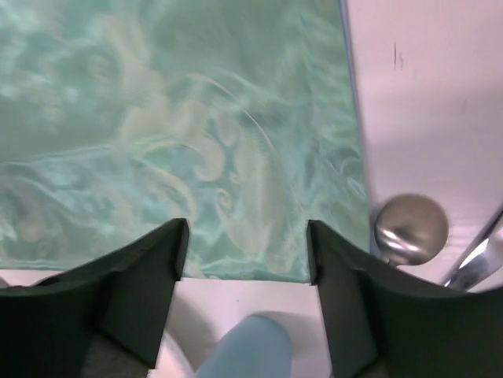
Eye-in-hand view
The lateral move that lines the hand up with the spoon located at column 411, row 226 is 0.119 m to the right.
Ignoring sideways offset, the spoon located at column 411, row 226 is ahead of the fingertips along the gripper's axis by 0.044 m.
